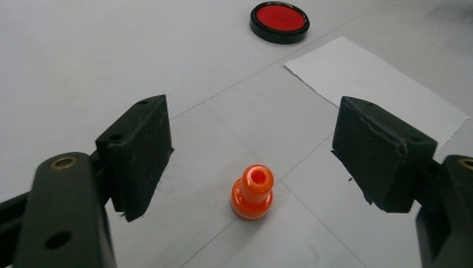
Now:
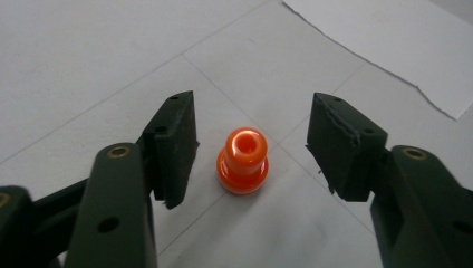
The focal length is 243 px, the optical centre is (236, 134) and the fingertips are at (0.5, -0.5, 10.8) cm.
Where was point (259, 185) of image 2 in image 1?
[264, 212]
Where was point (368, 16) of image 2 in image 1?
[353, 80]
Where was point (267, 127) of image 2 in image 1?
[271, 166]
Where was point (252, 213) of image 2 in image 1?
[258, 236]
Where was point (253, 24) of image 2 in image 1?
[261, 81]
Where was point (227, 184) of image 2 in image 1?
[238, 210]
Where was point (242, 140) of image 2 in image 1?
[254, 173]
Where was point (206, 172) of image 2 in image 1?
[222, 200]
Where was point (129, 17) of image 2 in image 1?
[161, 71]
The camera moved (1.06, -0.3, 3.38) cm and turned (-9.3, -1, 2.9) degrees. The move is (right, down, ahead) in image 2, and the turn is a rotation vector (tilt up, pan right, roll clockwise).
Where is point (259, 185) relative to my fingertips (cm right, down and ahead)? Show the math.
Match in image 1: (264, 212)
Lens distortion: small
With the camera's turn undone = (264, 212) rotated by (9.3, 1, -2.9) degrees = (270, 169)
Disparity in y = 169 - 185 = -16 px
Pixels from centre = 169 - 134 = 35 px
Depth = (focal length * move down - pixels from centre * move ahead) / disparity = (243 * (-0.3) - 35 * 3.38) / (-16) = (-72.9 - 118.3) / (-16) = -191.2 / (-16) = 11.9 cm
Right of the camera = (x - centre x) * depth / focal length = (259 - 236) * 11.9 / 243 = 1.1 cm
Down from the camera = (y - centre y) * depth / focal length = (185 - 134) * 11.9 / 243 = 2.5 cm
From the fingertips = (right, down, depth) - fingertips = (1.1, 2.5, 11.9) - (0.5, -0.5, 10.8) = (0.6, 3.0, 1.1) cm
Between the fingers? no
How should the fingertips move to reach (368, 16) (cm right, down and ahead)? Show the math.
Match in image 1: (353, 80)
Lens distortion: small, but the point shifts too little to triangulate reliably
Estimated depth: about 19.5 cm
Right of the camera: about 10.7 cm
Down from the camera: about -9.6 cm
From the fingertips = (right, down, depth) - fingertips = (10.7, -9.6, 19.5) - (0.5, -0.5, 10.8) = (10.2, -9.1, 8.7) cm
Between the fingers? no
